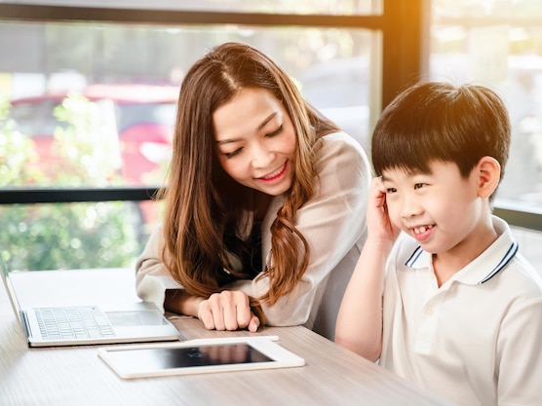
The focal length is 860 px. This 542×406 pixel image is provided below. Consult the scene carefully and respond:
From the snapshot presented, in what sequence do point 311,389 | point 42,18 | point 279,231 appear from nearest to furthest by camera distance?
point 311,389, point 279,231, point 42,18

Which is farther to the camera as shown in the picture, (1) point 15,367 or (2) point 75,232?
(2) point 75,232

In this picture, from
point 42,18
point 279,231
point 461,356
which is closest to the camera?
point 461,356

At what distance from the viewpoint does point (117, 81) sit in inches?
132

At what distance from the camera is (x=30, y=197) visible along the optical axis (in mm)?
2953

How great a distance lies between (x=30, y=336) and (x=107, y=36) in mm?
1900

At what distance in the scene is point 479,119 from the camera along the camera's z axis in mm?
1490

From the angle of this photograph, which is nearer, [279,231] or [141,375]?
[141,375]

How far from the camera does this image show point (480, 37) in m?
3.03

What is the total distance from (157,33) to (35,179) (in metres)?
0.73

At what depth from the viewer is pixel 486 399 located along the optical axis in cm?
146

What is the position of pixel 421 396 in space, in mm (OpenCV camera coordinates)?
(210, 270, 1191)

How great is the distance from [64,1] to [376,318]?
1.90 meters

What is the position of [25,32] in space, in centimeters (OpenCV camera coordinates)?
(-89, -62, 312)

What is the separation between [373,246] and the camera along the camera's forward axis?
1.64 meters

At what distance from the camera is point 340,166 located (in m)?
1.80

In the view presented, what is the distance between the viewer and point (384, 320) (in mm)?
1658

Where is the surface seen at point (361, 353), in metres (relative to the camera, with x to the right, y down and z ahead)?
(0.17, 0.29, 1.65)

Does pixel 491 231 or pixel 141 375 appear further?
pixel 491 231

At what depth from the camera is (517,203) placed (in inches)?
112

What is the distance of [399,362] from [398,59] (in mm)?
1984

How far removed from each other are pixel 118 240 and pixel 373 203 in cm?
188

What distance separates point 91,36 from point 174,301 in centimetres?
167
